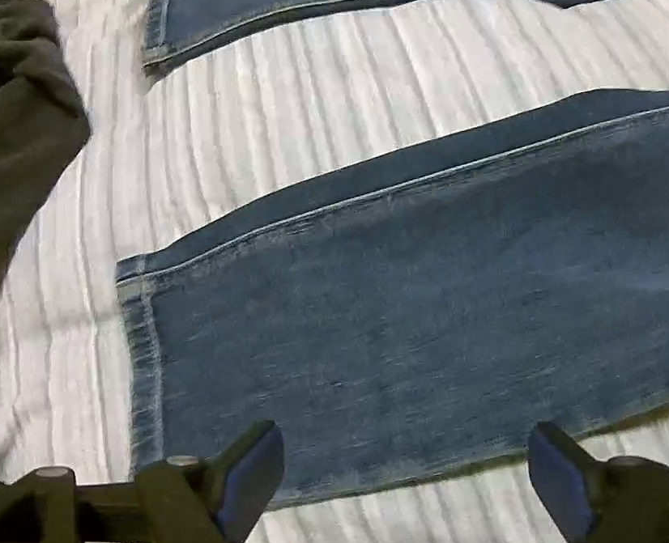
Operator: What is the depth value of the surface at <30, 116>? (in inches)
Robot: 14.4 inches
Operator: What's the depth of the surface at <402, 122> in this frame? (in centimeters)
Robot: 33.4 centimeters
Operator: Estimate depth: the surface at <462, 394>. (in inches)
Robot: 10.4 inches
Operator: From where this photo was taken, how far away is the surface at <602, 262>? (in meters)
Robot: 0.275 meters
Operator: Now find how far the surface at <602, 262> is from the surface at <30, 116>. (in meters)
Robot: 0.367 meters
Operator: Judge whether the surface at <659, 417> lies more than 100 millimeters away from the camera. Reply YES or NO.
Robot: YES
